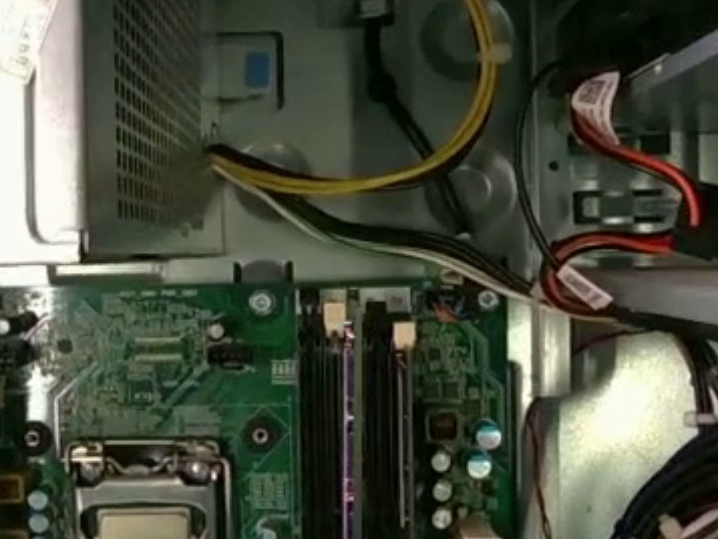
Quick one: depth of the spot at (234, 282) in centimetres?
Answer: 25.7
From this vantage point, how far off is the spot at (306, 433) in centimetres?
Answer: 25.3
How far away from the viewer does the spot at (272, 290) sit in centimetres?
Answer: 25.8
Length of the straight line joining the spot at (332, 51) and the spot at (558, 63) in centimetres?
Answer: 7.3
